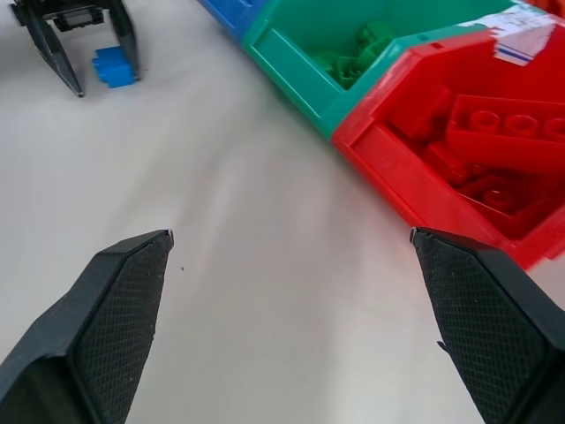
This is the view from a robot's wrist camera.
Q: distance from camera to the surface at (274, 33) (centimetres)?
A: 25.1 cm
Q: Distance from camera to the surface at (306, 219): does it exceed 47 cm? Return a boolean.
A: false
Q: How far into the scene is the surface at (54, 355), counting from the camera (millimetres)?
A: 53 mm
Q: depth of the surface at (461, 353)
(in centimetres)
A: 7.7 cm
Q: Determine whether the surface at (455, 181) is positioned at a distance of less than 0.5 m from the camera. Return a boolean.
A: true
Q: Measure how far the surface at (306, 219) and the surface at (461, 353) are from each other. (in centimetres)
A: 14.2 cm
